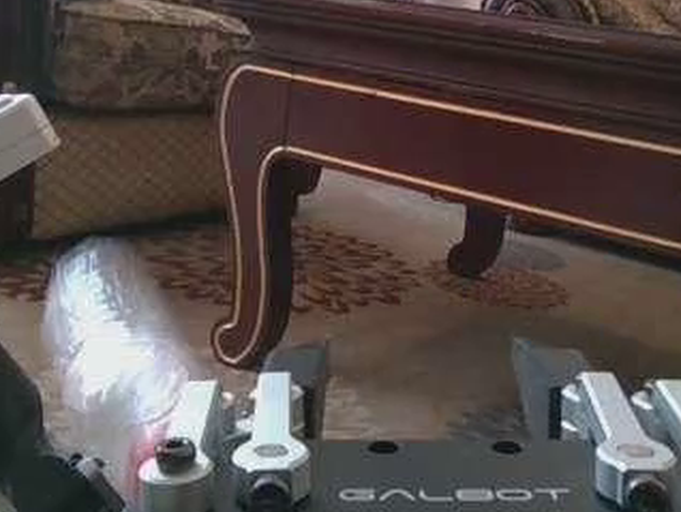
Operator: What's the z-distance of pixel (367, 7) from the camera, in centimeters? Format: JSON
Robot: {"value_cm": 91.5}
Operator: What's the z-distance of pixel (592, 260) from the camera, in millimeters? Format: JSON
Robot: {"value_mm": 2005}
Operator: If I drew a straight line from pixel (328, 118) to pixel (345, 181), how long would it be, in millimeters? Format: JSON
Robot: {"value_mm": 1473}
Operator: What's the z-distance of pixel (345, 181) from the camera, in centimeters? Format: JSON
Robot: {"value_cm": 249.5}
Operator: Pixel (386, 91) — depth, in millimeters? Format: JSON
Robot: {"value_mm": 970}
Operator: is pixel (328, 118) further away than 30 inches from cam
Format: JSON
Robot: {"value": true}
